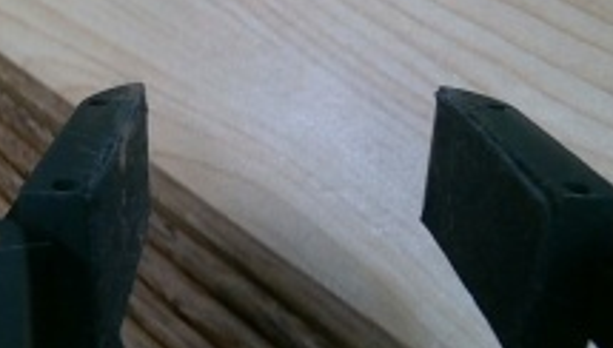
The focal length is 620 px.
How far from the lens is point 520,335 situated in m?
0.078

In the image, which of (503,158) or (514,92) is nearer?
(503,158)

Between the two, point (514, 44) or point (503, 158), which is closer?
point (503, 158)

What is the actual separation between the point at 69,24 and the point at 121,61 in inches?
0.81

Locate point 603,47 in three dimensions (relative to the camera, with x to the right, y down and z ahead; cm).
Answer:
(7.1, -3.1, 15.5)

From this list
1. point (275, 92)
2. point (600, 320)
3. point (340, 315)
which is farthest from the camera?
point (275, 92)

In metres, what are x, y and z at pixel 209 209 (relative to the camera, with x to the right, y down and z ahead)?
(-0.021, 0.008, 0.135)

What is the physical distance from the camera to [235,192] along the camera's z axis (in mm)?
138

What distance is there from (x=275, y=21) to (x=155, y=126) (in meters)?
0.042

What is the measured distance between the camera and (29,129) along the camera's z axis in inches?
5.57

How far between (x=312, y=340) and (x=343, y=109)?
0.054m

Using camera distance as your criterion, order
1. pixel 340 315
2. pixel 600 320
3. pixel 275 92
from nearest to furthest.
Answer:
pixel 600 320
pixel 340 315
pixel 275 92

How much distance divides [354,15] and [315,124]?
0.034m

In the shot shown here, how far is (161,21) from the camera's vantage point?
0.159 meters

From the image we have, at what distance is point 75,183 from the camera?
2.74 inches

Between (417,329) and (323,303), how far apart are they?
18 mm

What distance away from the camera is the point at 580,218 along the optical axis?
73 millimetres

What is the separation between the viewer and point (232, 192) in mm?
138

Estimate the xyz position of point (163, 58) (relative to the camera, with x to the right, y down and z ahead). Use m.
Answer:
(-0.037, -0.030, 0.154)

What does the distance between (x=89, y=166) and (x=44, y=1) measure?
0.112 m

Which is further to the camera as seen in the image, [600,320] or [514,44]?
[514,44]

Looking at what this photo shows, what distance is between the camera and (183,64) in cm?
15.3

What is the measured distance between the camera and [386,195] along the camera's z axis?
138 mm
